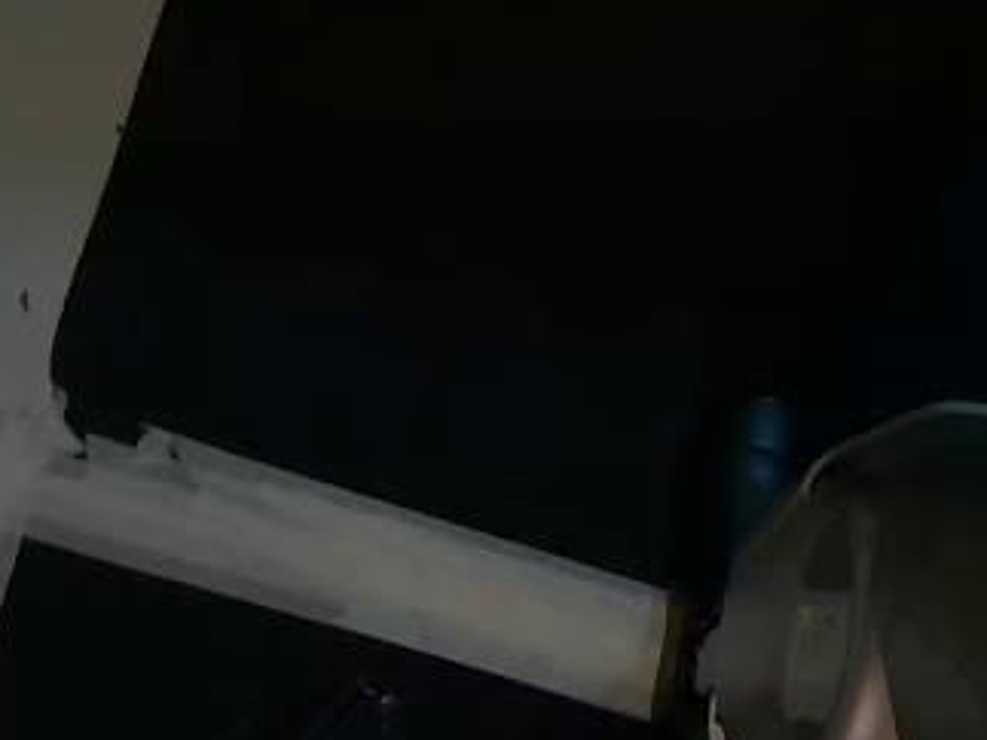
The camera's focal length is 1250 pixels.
The longest visible dimension of the white tape strip is 32.9 cm.
Measured from the camera, the white tape strip is 63.4 cm away.
The width across the white tape strip works out to 6.9 cm.
